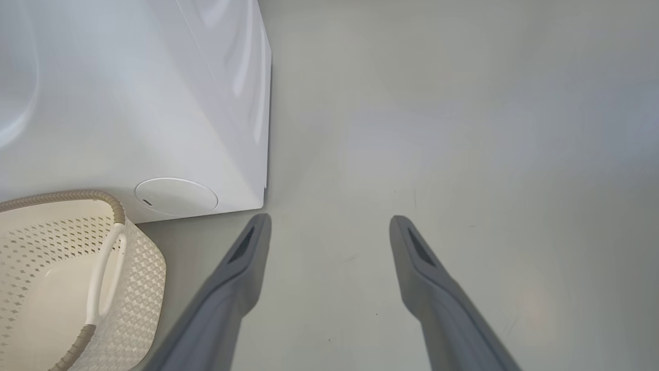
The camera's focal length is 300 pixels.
The surface at (297, 314) has a depth from the camera of 38.2 cm.
When the surface at (24, 207) and the surface at (533, 92) are compared by camera distance, the farther is the surface at (533, 92).
The surface at (548, 153) sits 45.6 cm from the camera.
Seen from the camera, the surface at (509, 138) lies at a depth of 48.0 cm.
